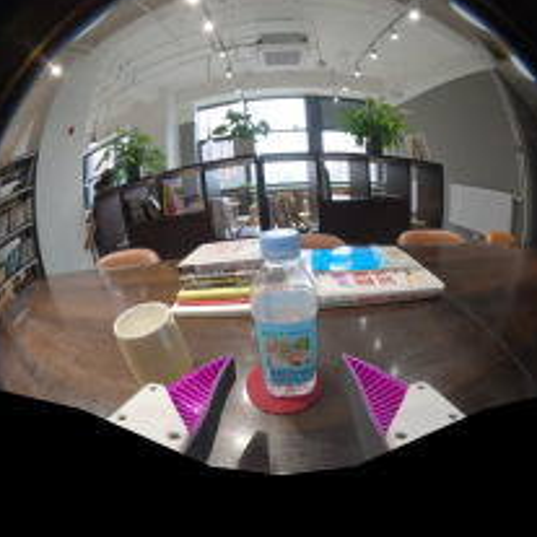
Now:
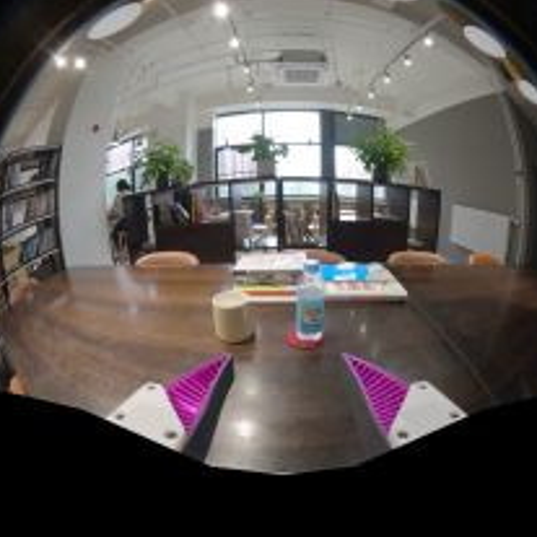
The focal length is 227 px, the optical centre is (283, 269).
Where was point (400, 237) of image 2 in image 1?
[402, 216]
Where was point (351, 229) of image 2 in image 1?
[346, 209]
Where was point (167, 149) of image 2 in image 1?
[136, 139]
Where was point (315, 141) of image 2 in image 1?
[301, 127]
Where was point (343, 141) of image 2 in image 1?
[331, 126]
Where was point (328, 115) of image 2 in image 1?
[313, 100]
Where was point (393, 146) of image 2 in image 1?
[386, 117]
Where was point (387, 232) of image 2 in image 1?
[388, 211]
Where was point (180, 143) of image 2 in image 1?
[161, 140]
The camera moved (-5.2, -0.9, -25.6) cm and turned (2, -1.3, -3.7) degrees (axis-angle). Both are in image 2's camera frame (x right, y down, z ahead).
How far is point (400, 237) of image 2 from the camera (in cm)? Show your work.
Match in image 1: (402, 216)
Lens distortion: too large to triangulate
Depth by eye ≈ 178.5 cm
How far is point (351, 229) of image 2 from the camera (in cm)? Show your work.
Match in image 1: (346, 209)
Lens distortion: small
Without the rotation = (346, 209) rotated by (-2, 1.3, 3.7) degrees = (355, 221)
Disparity in y = 221 - 229 = -8 px, too small to triangulate
Depth by eye ≈ 175.3 cm
